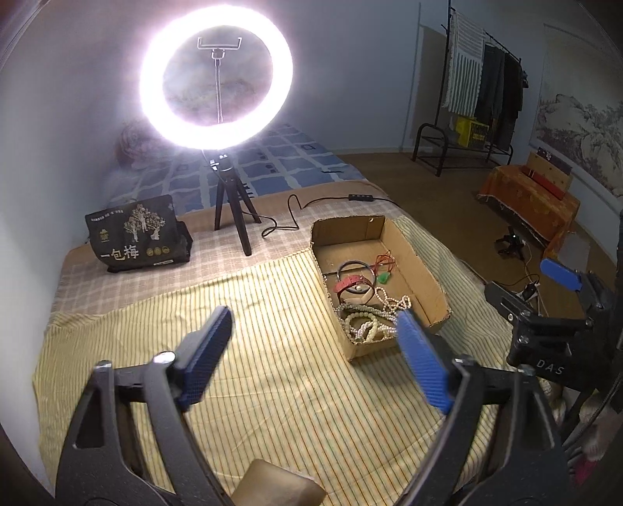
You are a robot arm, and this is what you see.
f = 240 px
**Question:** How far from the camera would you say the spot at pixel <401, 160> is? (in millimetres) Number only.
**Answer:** 1926

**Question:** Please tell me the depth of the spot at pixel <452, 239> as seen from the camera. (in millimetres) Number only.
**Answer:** 1105

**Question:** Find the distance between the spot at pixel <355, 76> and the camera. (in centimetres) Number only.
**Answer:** 152.9

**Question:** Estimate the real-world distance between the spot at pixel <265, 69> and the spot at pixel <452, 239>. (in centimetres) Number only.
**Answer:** 116.1

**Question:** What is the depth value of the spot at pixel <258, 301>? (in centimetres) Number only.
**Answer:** 39.2

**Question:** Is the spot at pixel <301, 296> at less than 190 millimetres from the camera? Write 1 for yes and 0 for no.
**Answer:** 0

